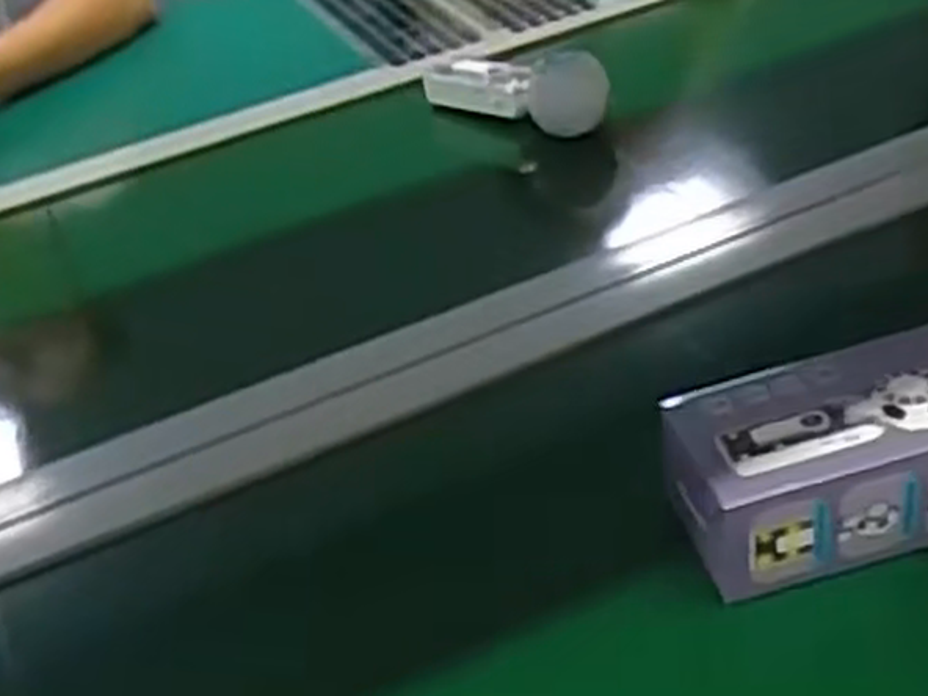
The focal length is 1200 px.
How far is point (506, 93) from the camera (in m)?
0.934
